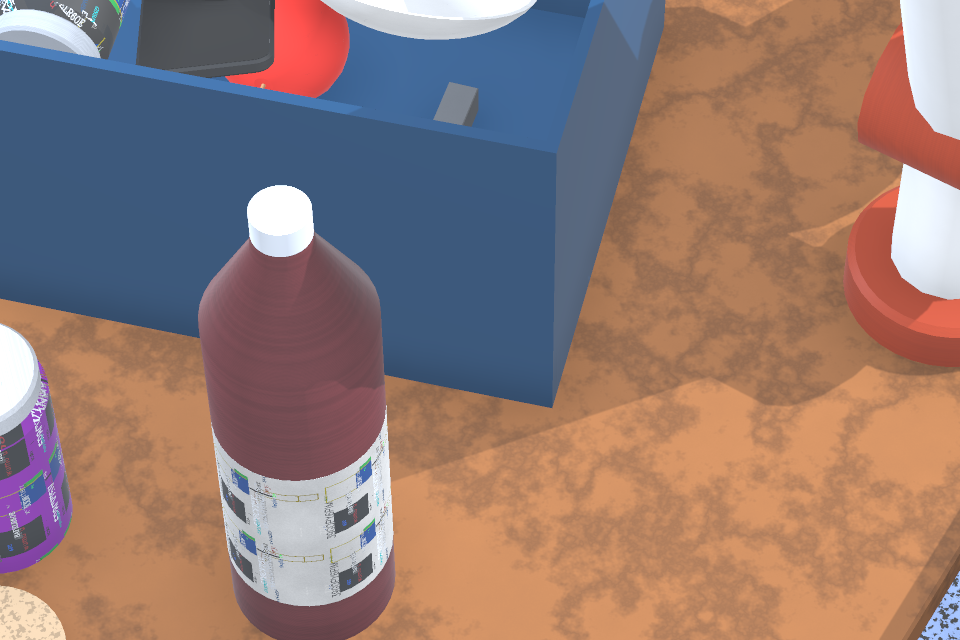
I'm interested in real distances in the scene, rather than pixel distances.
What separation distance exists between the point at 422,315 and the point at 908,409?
0.280 m

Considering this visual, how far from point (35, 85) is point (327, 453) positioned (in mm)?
273

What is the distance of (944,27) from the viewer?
59.48 inches

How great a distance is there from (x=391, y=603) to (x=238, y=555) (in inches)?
3.90

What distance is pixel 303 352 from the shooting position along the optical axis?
145.3cm

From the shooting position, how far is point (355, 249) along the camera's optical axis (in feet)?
5.473

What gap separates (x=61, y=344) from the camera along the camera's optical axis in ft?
5.802

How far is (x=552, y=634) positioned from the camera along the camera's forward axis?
5.406 feet

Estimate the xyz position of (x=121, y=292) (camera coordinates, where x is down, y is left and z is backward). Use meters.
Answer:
(-0.016, 0.203, -1.754)

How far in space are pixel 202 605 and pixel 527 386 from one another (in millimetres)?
221

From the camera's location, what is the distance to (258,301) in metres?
1.444

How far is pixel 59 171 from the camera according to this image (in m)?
1.679

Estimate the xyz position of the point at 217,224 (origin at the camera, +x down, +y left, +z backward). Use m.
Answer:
(-0.052, 0.143, -1.681)

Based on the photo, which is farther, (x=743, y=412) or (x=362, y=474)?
(x=743, y=412)

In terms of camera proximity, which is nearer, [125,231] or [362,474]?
[362,474]

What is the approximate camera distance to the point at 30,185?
1696 mm

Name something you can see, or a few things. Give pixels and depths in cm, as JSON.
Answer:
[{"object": "bottle", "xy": [299, 427], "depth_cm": 148.6}]

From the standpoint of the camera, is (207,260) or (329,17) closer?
(207,260)
